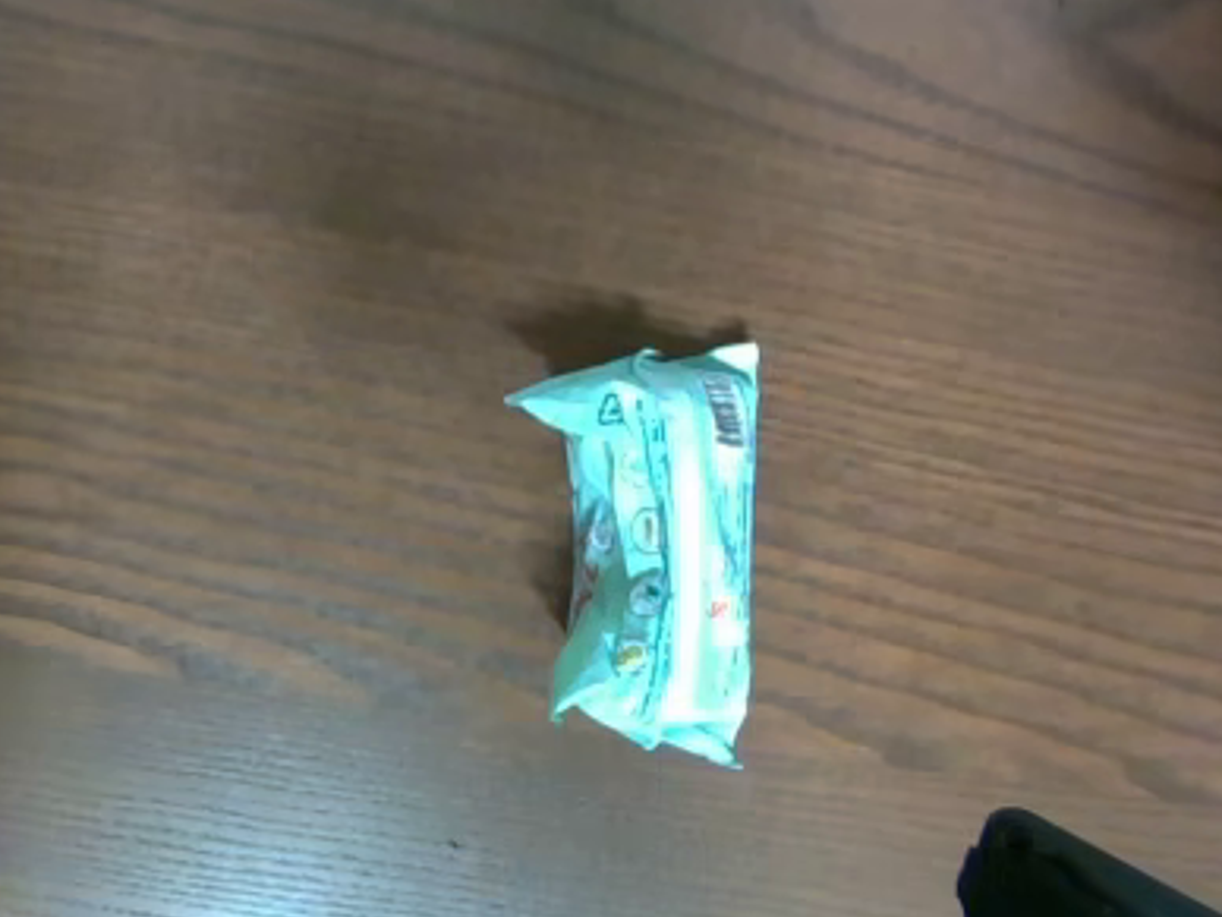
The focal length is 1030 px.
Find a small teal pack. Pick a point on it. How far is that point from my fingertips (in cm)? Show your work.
Where the fingertips would meet: at (451, 871), depth ≈ 9.5 cm
Small teal pack: at (653, 414), depth ≈ 28.1 cm
Ahead = object depth - fingertip depth = 28.1 - 9.5 = 18.6 cm
Right of the fingertips ≈ 5.3 cm
Down from the fingertips ≈ -6.0 cm
Distance = √(ahead² + right² + down²) = √(18.6² + 5.3² + (-6.0)²) = 20.2 cm
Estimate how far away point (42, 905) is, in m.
0.305
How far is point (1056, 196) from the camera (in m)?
0.337
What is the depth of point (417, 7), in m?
0.328
